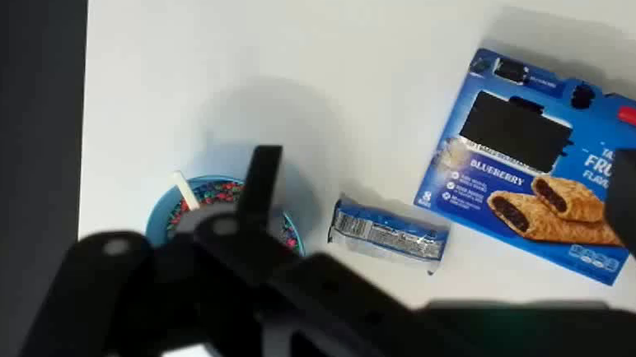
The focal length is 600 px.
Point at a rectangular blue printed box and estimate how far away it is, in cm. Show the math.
Location: (535, 131)
Edge pixels: (520, 248), (588, 83)
Apparent size = √((588 - 520)² + (248 - 83)²) = 178 px
Real size ≈ 16.5 cm
Depth = focal length × real size / apparent size = 600 × 16.5 / 178 = 55.6 cm
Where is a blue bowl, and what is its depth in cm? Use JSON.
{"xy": [166, 205], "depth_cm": 63.1}
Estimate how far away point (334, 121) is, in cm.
63.0
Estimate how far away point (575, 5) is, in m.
0.554
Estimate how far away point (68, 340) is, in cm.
8.6
